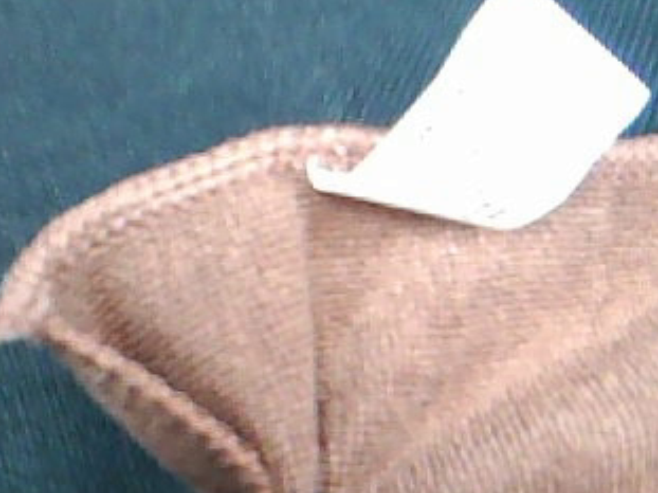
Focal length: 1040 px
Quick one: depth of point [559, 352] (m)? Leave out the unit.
0.152
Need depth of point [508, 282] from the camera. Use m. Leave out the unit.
0.157
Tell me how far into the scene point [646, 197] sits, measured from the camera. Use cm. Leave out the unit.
16.6
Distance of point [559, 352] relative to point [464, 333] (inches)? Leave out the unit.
0.5
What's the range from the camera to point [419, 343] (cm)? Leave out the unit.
15.0
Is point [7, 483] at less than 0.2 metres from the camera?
Yes.
